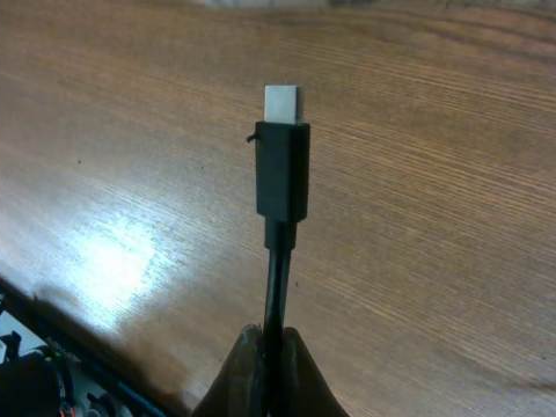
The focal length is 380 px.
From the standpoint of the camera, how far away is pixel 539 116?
21.1 cm

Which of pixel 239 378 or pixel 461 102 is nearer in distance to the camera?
pixel 239 378

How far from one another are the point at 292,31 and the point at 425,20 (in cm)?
9.2

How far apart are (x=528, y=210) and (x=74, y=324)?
0.392 metres

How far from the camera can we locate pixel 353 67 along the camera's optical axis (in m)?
0.256

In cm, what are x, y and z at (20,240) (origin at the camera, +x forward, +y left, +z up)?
(40.5, 28.1, -3.5)

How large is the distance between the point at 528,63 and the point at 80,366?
400mm

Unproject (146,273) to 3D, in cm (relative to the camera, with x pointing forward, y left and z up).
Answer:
(32.9, 11.6, -5.8)

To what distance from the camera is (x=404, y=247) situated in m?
0.240

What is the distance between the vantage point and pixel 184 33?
317 millimetres

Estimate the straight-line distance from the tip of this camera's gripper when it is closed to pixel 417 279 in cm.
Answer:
16.8

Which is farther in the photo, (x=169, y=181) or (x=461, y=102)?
(x=169, y=181)

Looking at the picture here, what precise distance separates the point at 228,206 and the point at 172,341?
0.126m

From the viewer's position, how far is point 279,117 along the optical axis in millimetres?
79

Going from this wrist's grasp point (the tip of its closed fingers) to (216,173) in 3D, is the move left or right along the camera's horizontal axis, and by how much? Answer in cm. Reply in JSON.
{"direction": "left", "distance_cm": 4.9}

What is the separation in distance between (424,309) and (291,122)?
19.8cm

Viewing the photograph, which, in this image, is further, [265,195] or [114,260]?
[114,260]

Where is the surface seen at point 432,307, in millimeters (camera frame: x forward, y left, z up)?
(233, -96, -61)

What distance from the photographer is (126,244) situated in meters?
0.339

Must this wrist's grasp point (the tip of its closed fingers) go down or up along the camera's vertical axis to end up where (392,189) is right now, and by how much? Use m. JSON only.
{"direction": "up", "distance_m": 0.047}

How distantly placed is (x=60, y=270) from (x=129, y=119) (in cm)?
17.0

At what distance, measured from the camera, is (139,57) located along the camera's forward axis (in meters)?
0.338

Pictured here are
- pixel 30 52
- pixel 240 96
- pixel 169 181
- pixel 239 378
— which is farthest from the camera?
pixel 30 52

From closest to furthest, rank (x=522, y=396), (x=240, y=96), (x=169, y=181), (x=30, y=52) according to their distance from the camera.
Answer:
(x=522, y=396), (x=240, y=96), (x=169, y=181), (x=30, y=52)

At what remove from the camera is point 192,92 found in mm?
312

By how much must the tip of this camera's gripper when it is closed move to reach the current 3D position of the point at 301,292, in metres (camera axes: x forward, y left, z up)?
(0.174, -0.018, -0.025)

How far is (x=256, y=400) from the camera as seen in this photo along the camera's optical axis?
64 millimetres
